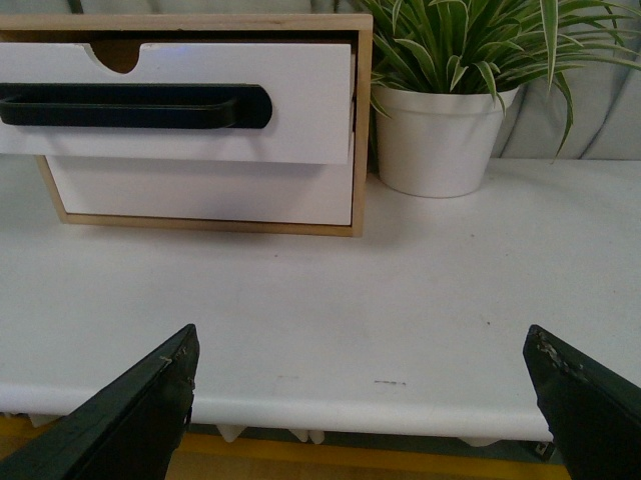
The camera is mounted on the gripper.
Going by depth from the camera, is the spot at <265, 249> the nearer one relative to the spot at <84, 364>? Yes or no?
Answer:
no
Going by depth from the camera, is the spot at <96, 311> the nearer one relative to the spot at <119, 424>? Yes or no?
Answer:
no
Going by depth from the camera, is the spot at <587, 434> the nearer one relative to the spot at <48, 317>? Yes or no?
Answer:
yes
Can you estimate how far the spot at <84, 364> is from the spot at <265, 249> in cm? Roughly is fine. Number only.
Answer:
19
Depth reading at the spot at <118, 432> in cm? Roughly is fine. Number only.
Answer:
7
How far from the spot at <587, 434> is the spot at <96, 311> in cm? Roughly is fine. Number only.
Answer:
35
